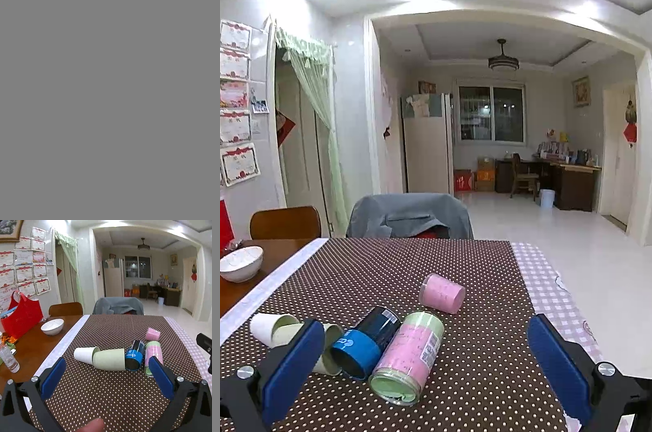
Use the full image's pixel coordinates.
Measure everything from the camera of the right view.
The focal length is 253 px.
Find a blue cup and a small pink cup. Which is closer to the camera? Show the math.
Blue cup: pixel (364, 342), depth ≈ 32.1 cm
Small pink cup: pixel (442, 293), depth ≈ 44.2 cm
Compare the depths: 32.1 < 44.2
Closer: blue cup
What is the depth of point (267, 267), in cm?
66.8
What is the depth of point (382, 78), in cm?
235.7
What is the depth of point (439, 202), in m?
1.006
